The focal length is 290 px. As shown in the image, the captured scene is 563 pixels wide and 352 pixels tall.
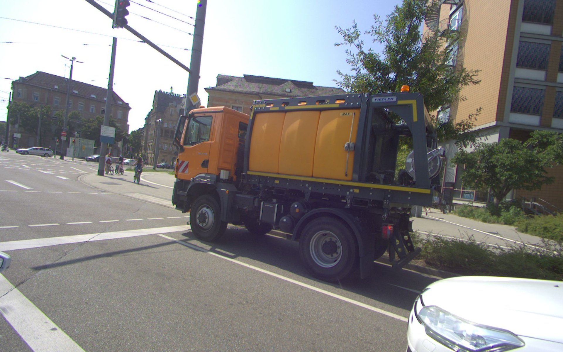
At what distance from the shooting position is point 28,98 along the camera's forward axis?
70081 millimetres

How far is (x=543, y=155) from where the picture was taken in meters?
18.9

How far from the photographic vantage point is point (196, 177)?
22.6ft

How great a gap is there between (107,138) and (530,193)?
3471 centimetres

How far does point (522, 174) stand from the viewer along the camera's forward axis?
19.5 metres

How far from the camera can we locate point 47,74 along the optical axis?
247 ft

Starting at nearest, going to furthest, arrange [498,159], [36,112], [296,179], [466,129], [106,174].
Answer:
[296,179] < [466,129] < [498,159] < [106,174] < [36,112]

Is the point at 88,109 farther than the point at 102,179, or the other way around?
the point at 88,109

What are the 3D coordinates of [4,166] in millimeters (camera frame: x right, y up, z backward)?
(-18386, 1106, -19095)

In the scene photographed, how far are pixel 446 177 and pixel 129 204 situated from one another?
33.9 ft

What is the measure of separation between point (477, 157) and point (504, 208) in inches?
174

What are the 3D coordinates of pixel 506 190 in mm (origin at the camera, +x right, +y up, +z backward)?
(17442, -512, -22589)

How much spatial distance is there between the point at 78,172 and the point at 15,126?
67.3 m

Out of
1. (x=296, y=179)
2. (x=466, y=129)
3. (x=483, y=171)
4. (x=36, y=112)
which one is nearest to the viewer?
(x=296, y=179)

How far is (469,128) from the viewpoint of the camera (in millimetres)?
6437

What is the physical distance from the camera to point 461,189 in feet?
91.4

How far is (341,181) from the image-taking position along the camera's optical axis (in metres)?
4.78

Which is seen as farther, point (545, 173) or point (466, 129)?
point (545, 173)

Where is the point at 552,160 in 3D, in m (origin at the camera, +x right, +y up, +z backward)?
(17.45, 1.43, -18.70)

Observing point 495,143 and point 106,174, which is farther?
point 106,174

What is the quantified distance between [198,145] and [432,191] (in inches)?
197

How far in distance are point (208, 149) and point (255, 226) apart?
8.72 feet

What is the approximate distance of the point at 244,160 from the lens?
22.9 ft
